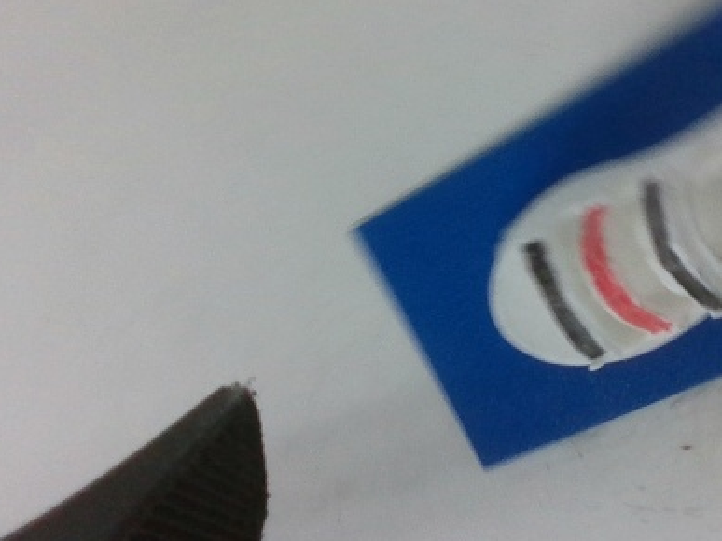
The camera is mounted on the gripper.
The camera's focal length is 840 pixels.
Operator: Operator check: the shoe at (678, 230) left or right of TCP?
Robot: Pretty sure it's right.
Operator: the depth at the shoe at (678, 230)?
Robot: Approximately 0.216 metres.
